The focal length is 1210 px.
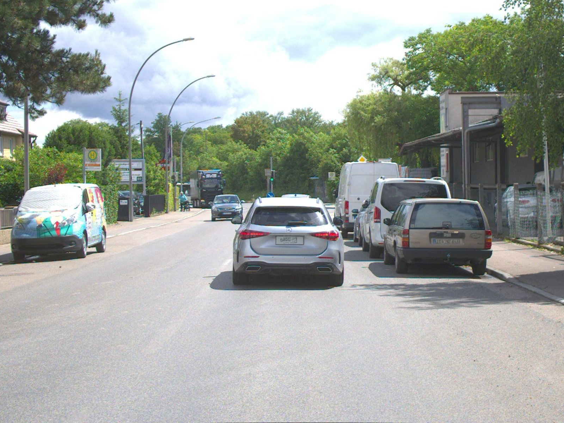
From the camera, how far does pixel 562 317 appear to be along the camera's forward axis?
15.3 metres

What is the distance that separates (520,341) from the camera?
41.4 feet

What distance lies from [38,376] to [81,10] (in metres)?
16.7

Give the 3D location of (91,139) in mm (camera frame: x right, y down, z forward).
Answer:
(-8712, -3272, 55395)

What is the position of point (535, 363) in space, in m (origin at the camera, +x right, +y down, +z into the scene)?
(2.30, 1.37, 10.94)

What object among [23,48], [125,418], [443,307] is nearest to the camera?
[125,418]

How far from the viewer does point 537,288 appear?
19390 millimetres

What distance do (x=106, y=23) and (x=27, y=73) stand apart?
93.4 inches

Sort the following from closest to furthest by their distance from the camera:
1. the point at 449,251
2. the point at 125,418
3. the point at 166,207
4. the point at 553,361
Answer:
1. the point at 125,418
2. the point at 553,361
3. the point at 449,251
4. the point at 166,207

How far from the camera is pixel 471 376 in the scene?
1020 cm

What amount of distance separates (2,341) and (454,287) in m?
9.28

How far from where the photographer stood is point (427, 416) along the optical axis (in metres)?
8.31

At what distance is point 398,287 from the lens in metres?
19.7

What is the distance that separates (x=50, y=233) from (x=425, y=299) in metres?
13.5

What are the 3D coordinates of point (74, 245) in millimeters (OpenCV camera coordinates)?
(-4938, 804, 28844)

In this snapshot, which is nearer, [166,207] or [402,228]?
[402,228]

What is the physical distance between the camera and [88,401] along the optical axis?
29.2 ft

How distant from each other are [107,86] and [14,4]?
566 centimetres

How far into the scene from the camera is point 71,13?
2592 cm

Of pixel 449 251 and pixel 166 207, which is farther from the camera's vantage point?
pixel 166 207

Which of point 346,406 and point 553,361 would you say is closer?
point 346,406

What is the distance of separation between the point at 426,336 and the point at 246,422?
5.32 meters

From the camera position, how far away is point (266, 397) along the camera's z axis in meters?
9.00
